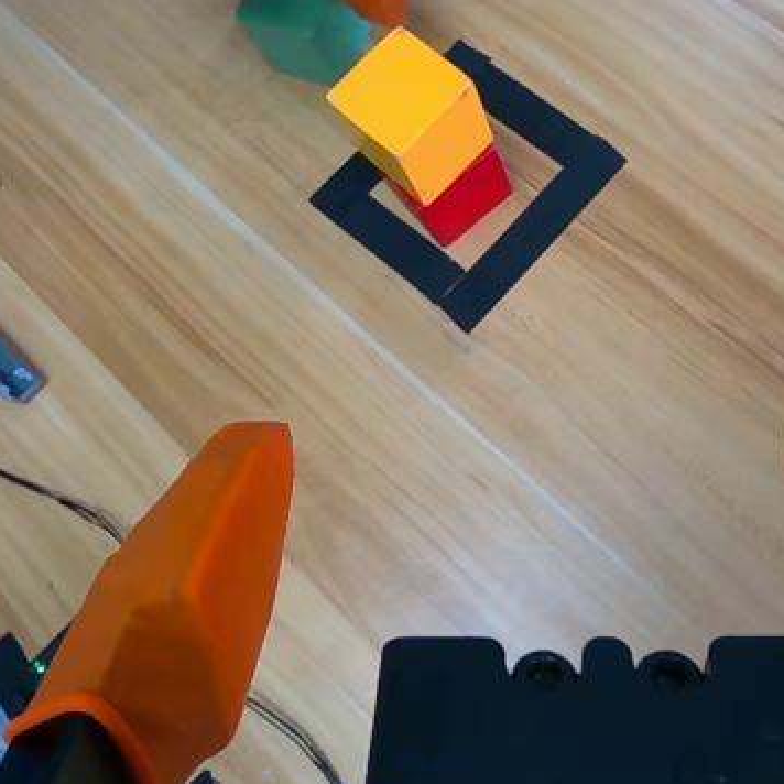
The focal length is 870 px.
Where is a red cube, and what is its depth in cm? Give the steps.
Location: (481, 186)
Opposite edges: (417, 212), (496, 153)
Apparent size = √((496 - 417)² + (212 - 153)²) = 99 px
Physical size ≈ 4.0 cm
Depth = focal length × physical size / apparent size = 870 × 4.0 / 99 = 35.2 cm
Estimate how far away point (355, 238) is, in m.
0.38
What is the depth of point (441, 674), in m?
0.08
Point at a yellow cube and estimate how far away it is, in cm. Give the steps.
Location: (412, 109)
Opposite edges: (362, 61), (466, 165)
Apparent size = √((466 - 362)² + (165 - 61)²) = 147 px
Physical size ≈ 5.2 cm
Depth = focal length × physical size / apparent size = 870 × 5.2 / 147 = 30.8 cm
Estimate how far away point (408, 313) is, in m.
0.37
